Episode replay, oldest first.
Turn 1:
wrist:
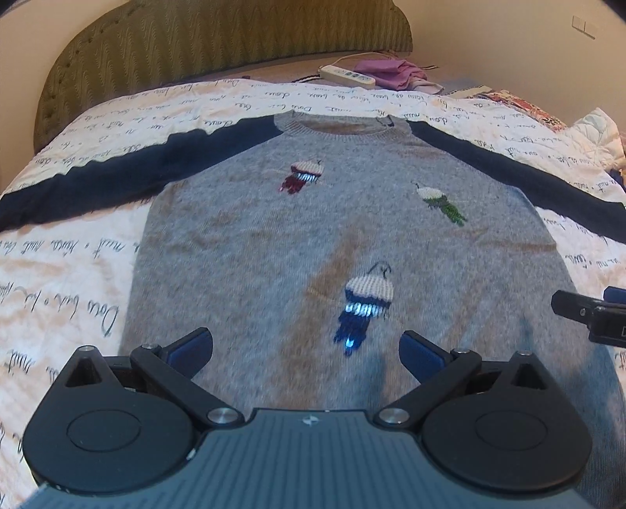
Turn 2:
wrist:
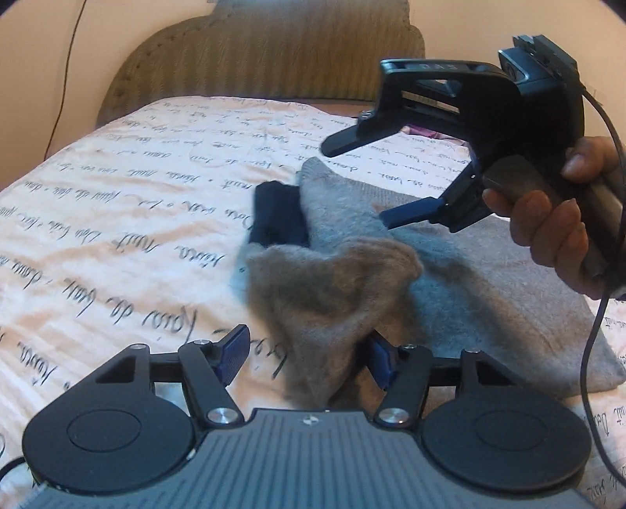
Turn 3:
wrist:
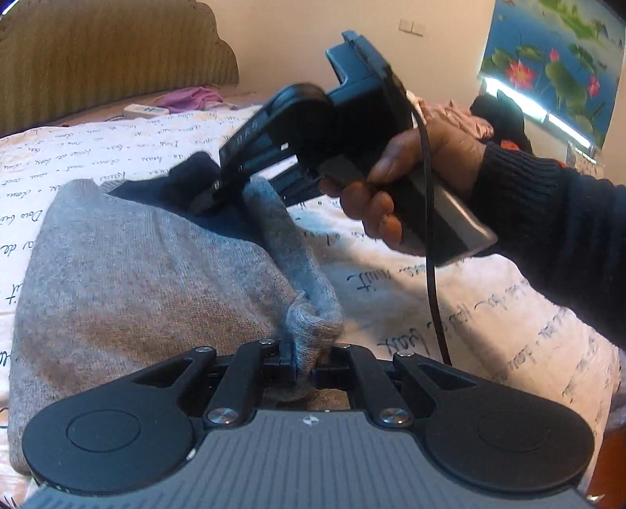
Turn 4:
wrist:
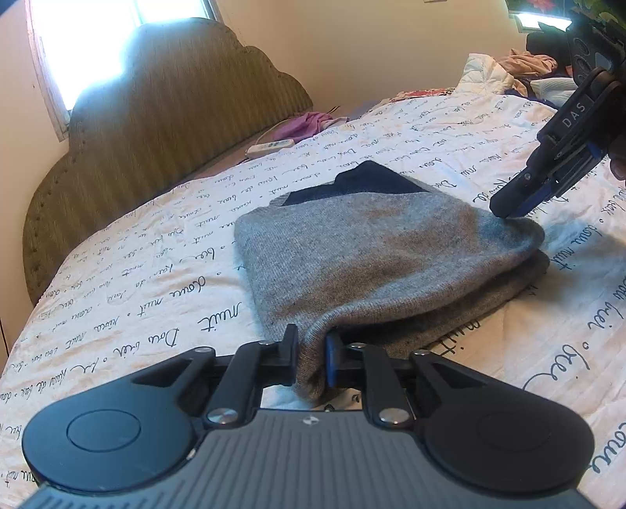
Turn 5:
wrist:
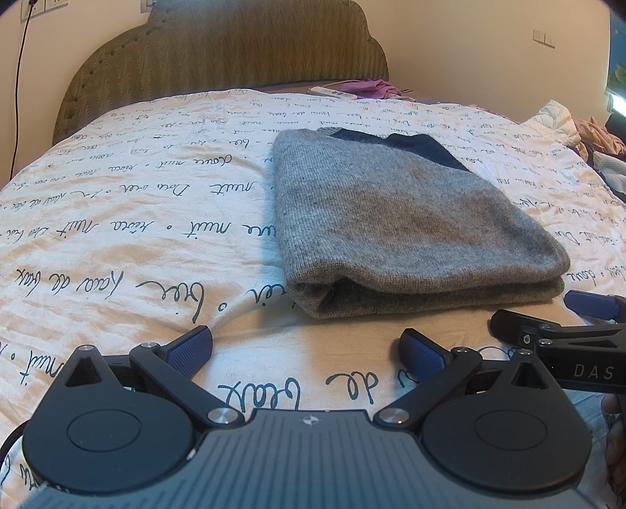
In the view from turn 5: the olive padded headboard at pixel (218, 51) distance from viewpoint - 85 cm.
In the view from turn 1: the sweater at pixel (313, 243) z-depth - 22 cm.
